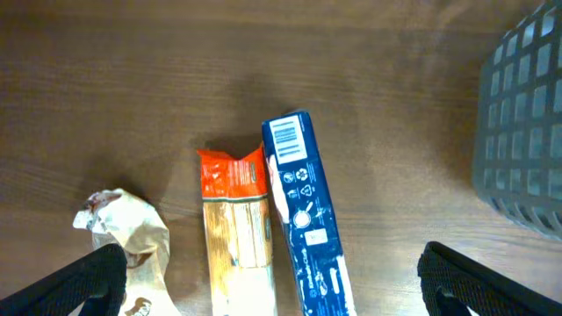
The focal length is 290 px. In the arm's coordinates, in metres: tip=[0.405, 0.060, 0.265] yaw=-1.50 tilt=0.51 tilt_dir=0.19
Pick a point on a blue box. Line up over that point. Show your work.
Blue box: at (299, 184)
Going straight down, the gripper lands at: (293, 200)
Offset right in the picture: about 0.006 m
Offset up in the picture: about 0.017 m
Picture right, in the arm's axes = (cos(yaw), sin(yaw)) = (cos(-1.50), sin(-1.50)) = (0.071, -0.997)
Picture up, in the arm's axes = (-sin(yaw), cos(yaw)) = (0.997, 0.071)
Move = offset right * picture right + offset up * picture up = 0.006 * (0.071, -0.997) + 0.017 * (0.997, 0.071) = (0.017, -0.005) m
Goal = tip + move = (0.405, 0.060) + (0.017, -0.005) = (0.422, 0.055) m
Length of the move = sqrt(0.017^2 + (-0.005)^2) = 0.018 m
Lined up before moving (within 0.02 m)? 0.018 < 0.02, so yes
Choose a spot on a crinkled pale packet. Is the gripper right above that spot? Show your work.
Crinkled pale packet: at (124, 222)
Going straight down, the gripper lands at: (293, 200)
Offset right in the picture: about -0.205 m
Offset up in the picture: about -0.034 m
Picture right, in the arm's axes = (cos(yaw), sin(yaw)) = (cos(-1.50), sin(-1.50)) = (0.071, -0.997)
Picture up, in the arm's axes = (-sin(yaw), cos(yaw)) = (0.997, 0.071)
Move = offset right * picture right + offset up * picture up = -0.205 * (0.071, -0.997) + (-0.034) * (0.997, 0.071) = (-0.048, 0.202) m
Goal = tip + move = (0.405, 0.060) + (-0.048, 0.202) = (0.357, 0.262) m
Length of the move = sqrt((-0.048)^2 + 0.202^2) = 0.208 m
Lined up (within 0.02 m)? 0.208 >= 0.02, so no
